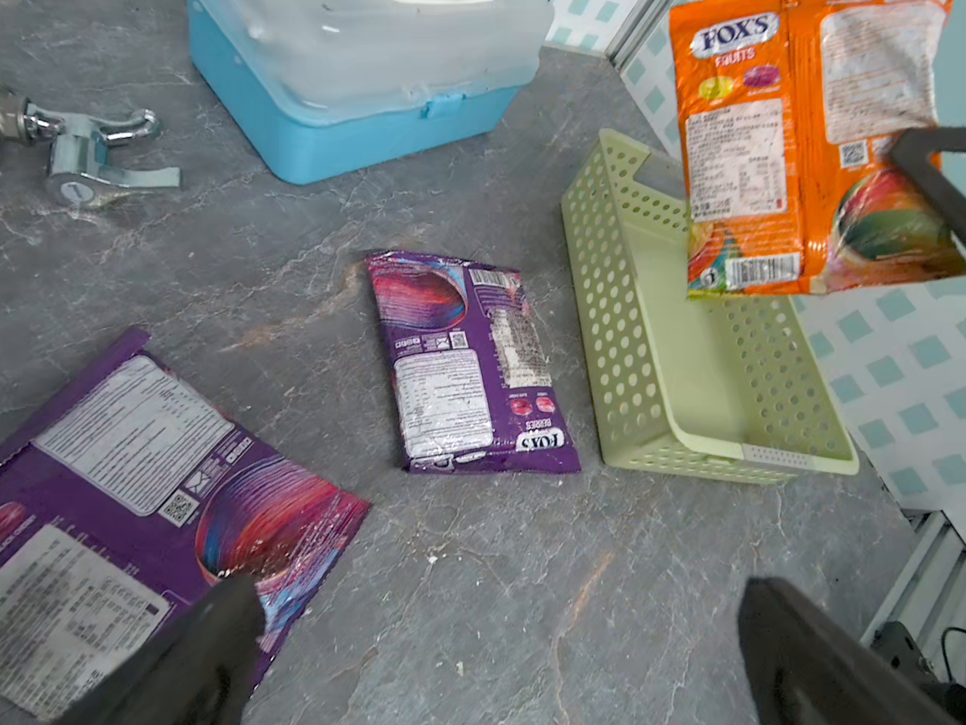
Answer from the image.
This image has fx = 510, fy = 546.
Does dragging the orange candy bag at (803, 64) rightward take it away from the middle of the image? Yes.
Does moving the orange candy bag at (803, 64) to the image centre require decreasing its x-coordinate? Yes.
